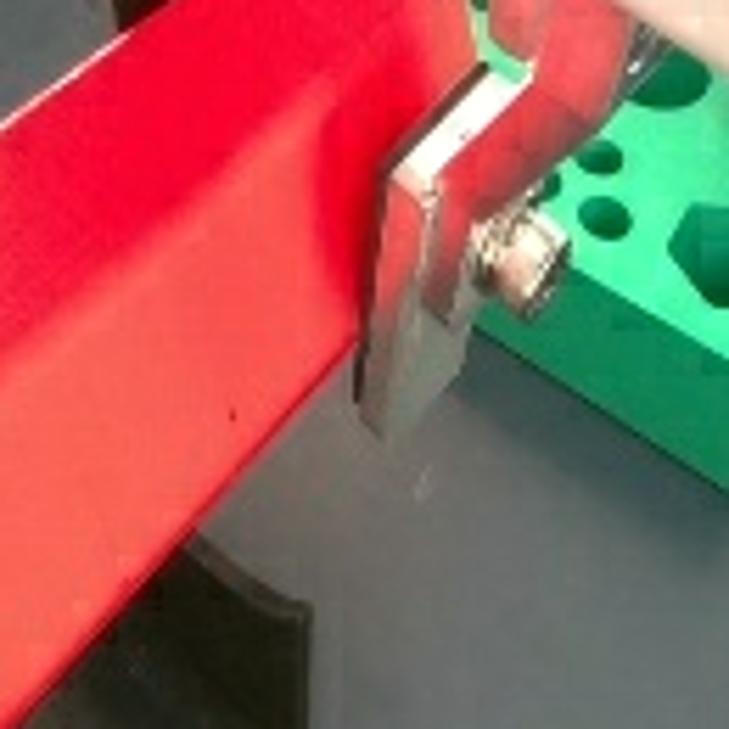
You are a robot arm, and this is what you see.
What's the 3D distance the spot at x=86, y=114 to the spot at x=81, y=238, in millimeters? 20
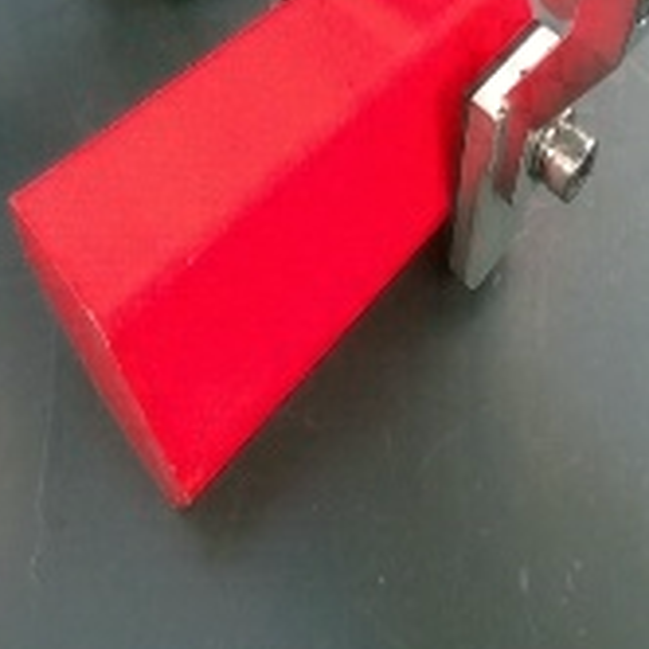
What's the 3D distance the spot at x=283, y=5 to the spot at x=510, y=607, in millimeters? 98
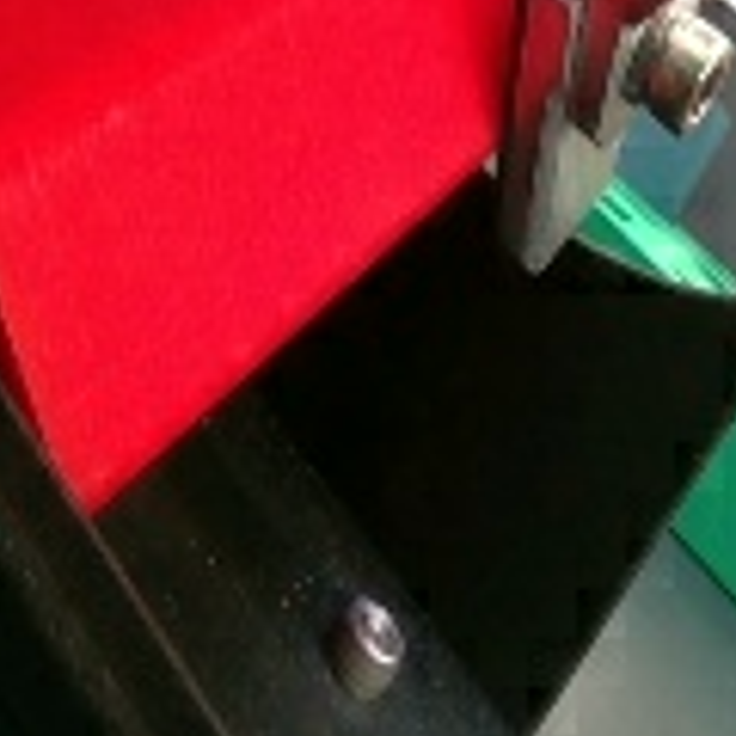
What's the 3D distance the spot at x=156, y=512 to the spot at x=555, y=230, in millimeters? 61
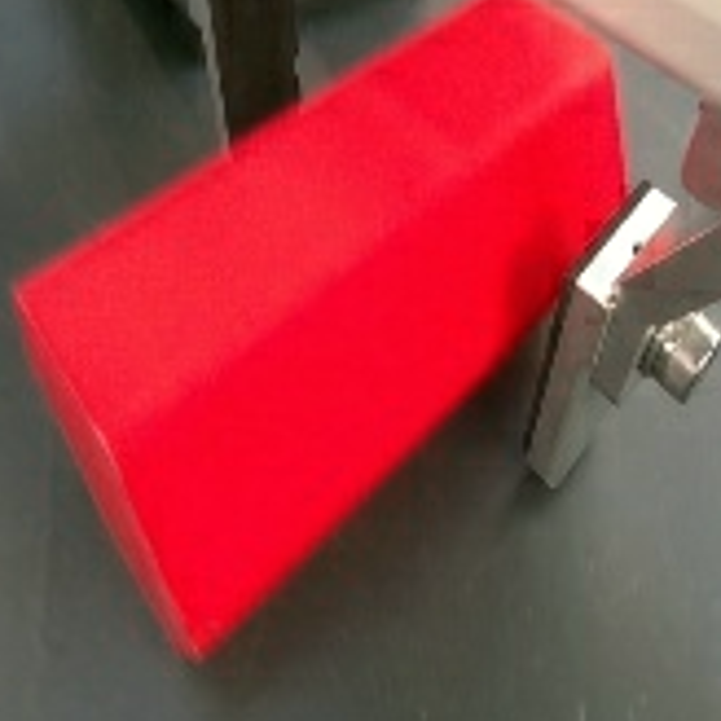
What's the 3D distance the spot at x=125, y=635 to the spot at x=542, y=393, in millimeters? 80
